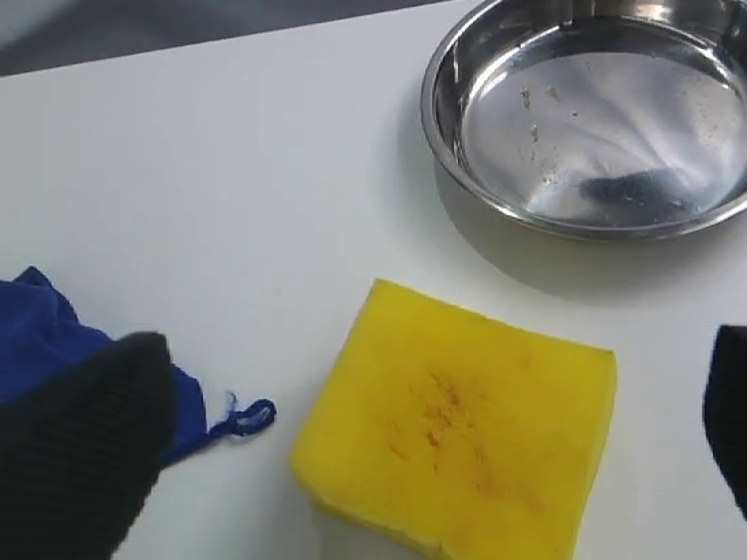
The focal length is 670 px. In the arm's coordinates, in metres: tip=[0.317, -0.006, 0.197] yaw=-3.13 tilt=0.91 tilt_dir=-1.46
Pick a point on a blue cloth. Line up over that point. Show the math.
Blue cloth: at (44, 337)
Going straight down, the gripper lands at: (493, 527)
Offset right in the image: about -0.253 m
Offset up in the image: about 0.109 m
Image right, in the arm's axes = (cos(yaw), sin(yaw)) = (cos(-3.13), sin(-3.13)) = (-1.000, -0.012)
Image up, in the arm's axes = (-sin(yaw), cos(yaw)) = (0.012, -1.000)
Move = offset right * image right + offset up * image up = -0.253 * (-1.000, -0.012) + 0.109 * (0.012, -1.000) = (0.254, -0.106) m
New position = tip + move = (0.317, -0.006) + (0.254, -0.106) = (0.571, -0.112) m
Distance to move = sqrt(0.254^2 + (-0.106)^2) = 0.275 m
Already lined up (within 0.02 m)? 0.275 >= 0.02, so no
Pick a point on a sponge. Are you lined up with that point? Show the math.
Sponge: at (453, 438)
Going straight down, the gripper lands at: (493, 527)
Offset right in the image: about -0.016 m
Offset up in the image: about 0.034 m
Image right, in the arm's axes = (cos(yaw), sin(yaw)) = (cos(-3.13), sin(-3.13)) = (-1.000, -0.012)
Image up, in the arm's axes = (-sin(yaw), cos(yaw)) = (0.012, -1.000)
Move = offset right * image right + offset up * image up = -0.016 * (-1.000, -0.012) + 0.034 * (0.012, -1.000) = (0.016, -0.034) m
New position = tip + move = (0.317, -0.006) + (0.016, -0.034) = (0.333, -0.040) m
Distance to move = sqrt(0.016^2 + (-0.034)^2) = 0.038 m
Lined up (within 0.02 m)? 0.038 >= 0.02, so no
